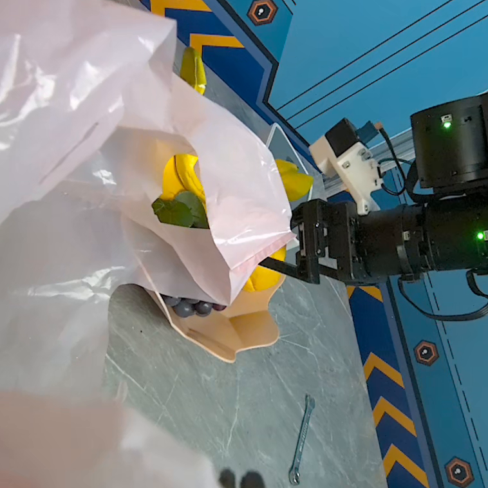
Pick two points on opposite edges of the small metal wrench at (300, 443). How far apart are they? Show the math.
Real size ≈ 12.0 cm
Edges: (292, 484), (310, 395)
Size in pixels = √((310 − 292)² + (484 − 395)²) = 91 px
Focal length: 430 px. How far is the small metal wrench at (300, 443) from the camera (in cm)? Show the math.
Distance = focal length × real size ÷ size in pixels = 430 × 12.0 ÷ 91 = 56.7 cm
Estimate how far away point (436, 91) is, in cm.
84.3
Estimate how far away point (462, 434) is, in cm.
75.5
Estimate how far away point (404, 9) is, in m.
0.680
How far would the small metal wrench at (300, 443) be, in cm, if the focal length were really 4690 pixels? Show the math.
Distance = focal length × real size ÷ size in pixels = 4690 × 12.0 ÷ 91 = 618.5 cm
